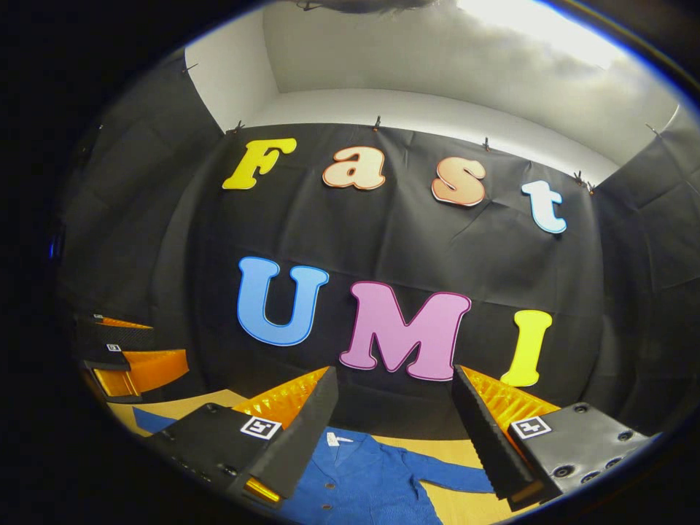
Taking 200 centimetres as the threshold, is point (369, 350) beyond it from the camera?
No
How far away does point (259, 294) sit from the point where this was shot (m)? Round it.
0.77 metres
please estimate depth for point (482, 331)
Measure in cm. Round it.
64 centimetres
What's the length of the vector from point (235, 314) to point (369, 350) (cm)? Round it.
50 centimetres
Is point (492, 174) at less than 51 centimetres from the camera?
No
